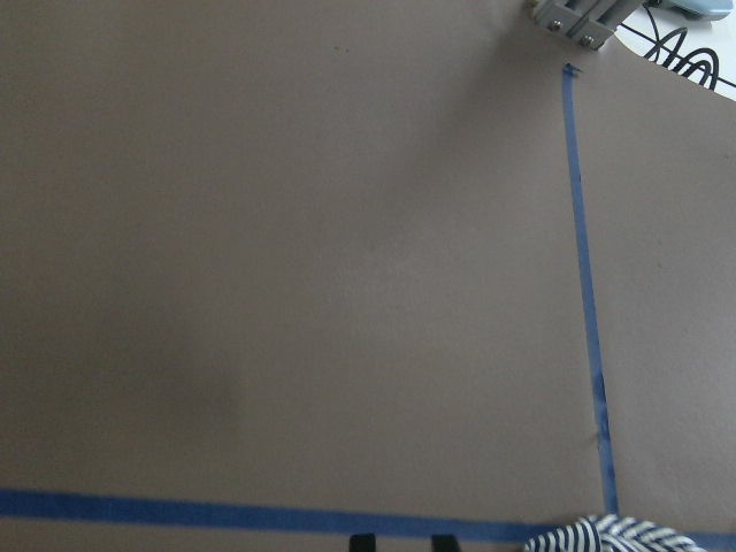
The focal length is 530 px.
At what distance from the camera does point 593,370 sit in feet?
1.064

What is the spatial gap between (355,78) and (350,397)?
19.8 centimetres

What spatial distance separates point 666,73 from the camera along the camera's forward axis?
487mm

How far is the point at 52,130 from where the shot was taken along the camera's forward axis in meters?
0.249

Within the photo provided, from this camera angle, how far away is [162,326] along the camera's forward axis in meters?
0.238

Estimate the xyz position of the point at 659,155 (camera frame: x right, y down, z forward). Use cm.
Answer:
(23.8, -10.1, 43.6)

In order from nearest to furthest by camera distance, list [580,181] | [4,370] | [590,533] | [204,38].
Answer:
[4,370], [590,533], [204,38], [580,181]

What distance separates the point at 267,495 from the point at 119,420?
6.9 cm

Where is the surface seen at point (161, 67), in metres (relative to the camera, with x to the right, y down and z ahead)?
(-0.110, -0.112, 0.283)

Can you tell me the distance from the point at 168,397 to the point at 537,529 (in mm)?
193

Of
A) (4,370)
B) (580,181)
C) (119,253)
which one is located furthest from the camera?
(580,181)

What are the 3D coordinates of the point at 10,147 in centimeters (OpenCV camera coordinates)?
(-16.0, -5.9, 23.9)

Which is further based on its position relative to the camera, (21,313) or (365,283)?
(365,283)

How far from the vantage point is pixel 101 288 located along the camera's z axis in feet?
0.765

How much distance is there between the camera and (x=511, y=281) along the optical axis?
0.324 m

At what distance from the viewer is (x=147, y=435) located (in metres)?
0.219

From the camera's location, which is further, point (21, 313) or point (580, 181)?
point (580, 181)

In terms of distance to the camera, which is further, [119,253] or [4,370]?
[119,253]

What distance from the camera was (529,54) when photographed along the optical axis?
0.414 m

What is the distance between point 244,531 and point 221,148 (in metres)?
0.184

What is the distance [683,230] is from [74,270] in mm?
415

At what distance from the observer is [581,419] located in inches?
12.11

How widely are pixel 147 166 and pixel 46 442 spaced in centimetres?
13.2
